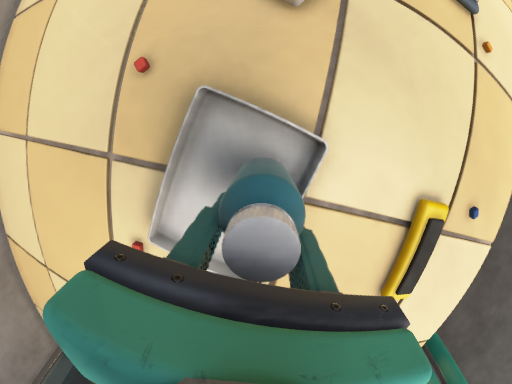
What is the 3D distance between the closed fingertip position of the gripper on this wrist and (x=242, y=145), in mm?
72

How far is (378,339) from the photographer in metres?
0.05

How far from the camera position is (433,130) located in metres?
0.21

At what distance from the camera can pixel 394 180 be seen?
23.0cm

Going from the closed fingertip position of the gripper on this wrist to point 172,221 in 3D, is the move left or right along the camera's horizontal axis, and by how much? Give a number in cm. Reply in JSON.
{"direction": "left", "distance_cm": 10.6}

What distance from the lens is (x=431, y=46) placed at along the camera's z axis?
172 millimetres

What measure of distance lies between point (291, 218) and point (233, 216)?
1.19 inches

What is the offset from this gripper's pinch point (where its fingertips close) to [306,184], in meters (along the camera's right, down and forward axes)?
(0.049, -0.026, 0.001)

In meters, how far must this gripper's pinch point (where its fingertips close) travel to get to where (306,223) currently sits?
0.07

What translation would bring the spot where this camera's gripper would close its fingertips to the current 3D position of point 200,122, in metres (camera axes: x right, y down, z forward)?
(-0.062, -0.094, 0.009)

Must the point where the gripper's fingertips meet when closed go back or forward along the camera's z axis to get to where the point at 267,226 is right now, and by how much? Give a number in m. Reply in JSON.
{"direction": "back", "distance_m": 0.114}

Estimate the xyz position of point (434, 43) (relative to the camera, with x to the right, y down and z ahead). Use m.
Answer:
(0.250, -0.208, 0.170)

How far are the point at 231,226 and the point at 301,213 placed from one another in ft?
0.17

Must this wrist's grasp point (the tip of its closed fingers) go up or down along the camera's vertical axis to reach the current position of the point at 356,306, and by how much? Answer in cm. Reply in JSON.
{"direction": "down", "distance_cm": 2.6}

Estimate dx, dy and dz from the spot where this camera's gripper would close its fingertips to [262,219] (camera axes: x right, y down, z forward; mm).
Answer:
(1, -7, -115)

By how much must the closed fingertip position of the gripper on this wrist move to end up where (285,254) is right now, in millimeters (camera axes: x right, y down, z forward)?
(12, 11, -110)

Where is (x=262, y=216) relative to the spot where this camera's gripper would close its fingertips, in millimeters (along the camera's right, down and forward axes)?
(1, -8, -115)

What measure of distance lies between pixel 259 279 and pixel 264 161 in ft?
0.35

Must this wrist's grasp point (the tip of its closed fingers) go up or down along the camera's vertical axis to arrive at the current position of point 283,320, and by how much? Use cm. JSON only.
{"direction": "down", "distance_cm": 2.2}

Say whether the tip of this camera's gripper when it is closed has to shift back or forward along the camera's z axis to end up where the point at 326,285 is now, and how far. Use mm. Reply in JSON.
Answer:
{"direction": "back", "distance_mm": 111}
